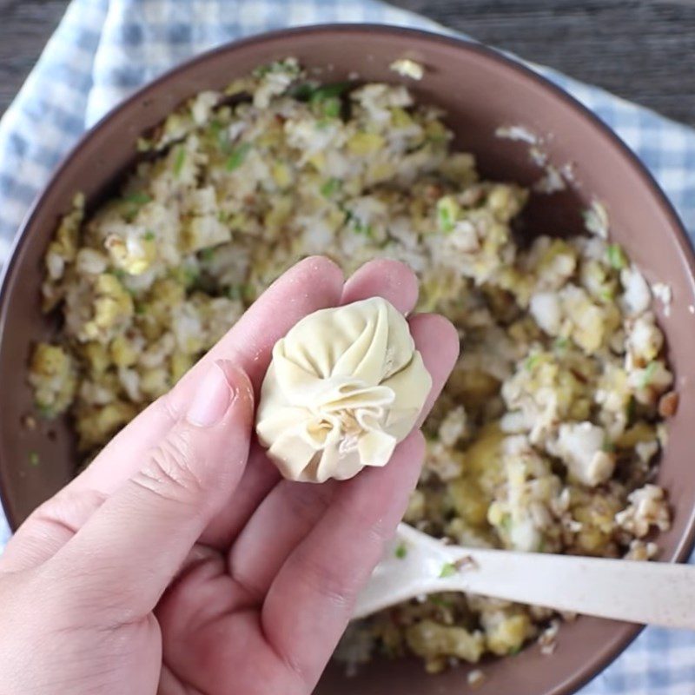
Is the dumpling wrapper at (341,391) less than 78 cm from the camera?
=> yes
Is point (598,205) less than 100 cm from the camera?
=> yes
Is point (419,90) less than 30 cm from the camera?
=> no
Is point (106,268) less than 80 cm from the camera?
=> yes
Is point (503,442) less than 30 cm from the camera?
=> no
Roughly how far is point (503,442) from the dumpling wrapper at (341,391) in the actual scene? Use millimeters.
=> 108 mm
